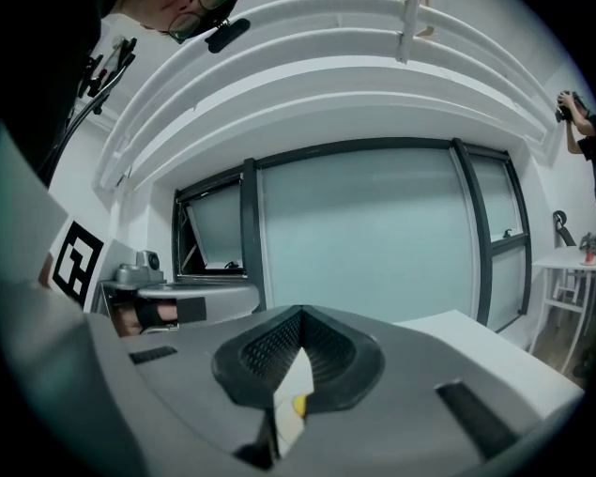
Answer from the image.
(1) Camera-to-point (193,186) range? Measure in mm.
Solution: 1006 mm
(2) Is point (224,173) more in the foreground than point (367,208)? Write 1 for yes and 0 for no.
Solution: 0
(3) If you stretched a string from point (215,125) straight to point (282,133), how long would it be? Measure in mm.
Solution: 443 mm
